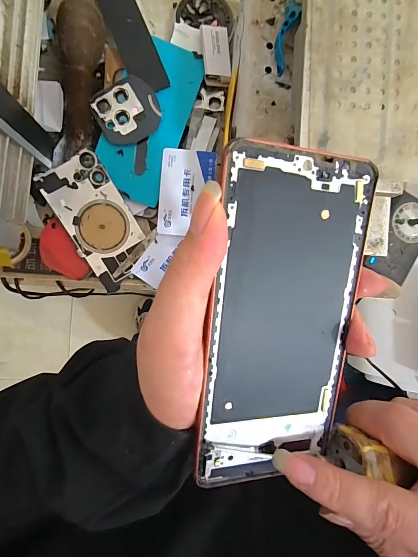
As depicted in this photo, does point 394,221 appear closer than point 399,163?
No

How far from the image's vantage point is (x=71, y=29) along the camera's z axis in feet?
0.91

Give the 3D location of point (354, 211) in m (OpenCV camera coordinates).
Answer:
(0.069, -0.032, 0.148)

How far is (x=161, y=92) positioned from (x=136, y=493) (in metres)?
0.33

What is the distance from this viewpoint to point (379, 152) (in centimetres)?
21.0

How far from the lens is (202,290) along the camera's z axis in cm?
12.7

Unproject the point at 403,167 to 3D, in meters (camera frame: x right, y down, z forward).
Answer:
(0.131, -0.075, 0.210)

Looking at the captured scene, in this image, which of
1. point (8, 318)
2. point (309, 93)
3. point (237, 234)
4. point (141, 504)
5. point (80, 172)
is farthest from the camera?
point (8, 318)

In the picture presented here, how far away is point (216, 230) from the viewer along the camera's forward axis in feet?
0.40

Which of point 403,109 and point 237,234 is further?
point 403,109

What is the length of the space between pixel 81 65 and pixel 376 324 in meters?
0.85

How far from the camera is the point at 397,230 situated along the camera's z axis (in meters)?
0.32

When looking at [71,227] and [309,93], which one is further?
[71,227]

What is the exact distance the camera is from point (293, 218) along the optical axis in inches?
5.54

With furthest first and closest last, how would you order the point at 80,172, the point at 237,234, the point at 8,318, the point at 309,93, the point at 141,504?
1. the point at 8,318
2. the point at 80,172
3. the point at 309,93
4. the point at 141,504
5. the point at 237,234

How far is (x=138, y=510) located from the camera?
163 mm

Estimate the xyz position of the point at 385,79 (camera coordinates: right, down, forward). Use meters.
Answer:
(0.119, -0.134, 0.210)

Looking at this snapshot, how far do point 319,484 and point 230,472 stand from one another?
43 mm

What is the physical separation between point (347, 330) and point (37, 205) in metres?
0.31

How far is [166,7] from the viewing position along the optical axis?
0.33 m

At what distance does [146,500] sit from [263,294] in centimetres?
12.7

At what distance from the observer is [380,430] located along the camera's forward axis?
0.554 feet
